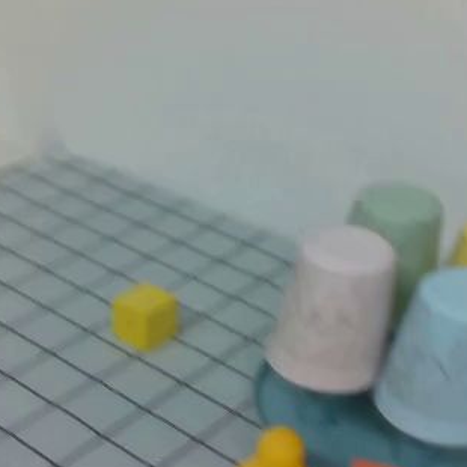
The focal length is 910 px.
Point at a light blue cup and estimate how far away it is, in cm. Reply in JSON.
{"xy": [445, 387], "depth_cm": 48.4}
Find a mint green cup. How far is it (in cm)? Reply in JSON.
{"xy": [395, 210], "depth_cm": 56.0}
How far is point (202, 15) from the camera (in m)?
0.758
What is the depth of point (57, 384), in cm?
61.3
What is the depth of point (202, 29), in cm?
76.3
